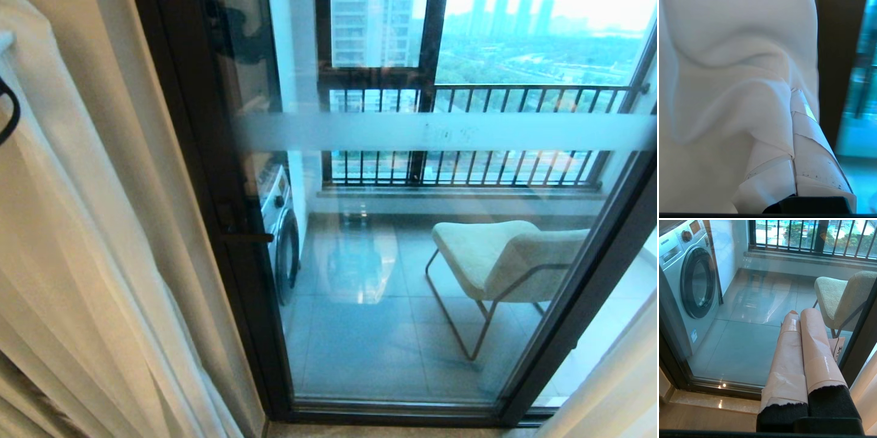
The depth of the washing machine @ [686, 277] is 767 mm.
The stone sill @ [710, 401] has a depth from the camera of 1254 mm.
Checking the spot at [805, 299] against the spot at [751, 377], the one with less depth is the spot at [805, 299].
Comparing how far the spot at [683, 296] and the spot at [789, 287] are from the camera, the nearer is the spot at [789, 287].
The washing machine @ [686, 277] and the stone sill @ [710, 401] sit about 821 mm from each other.
Of the two, the spot at [695, 293] and the spot at [662, 411], the one nearest the camera is the spot at [695, 293].
The distance from the camera to the spot at [731, 299] is 809 mm.
The direct distance between the spot at [695, 293] and the spot at [805, 299] works out to 443 mm.
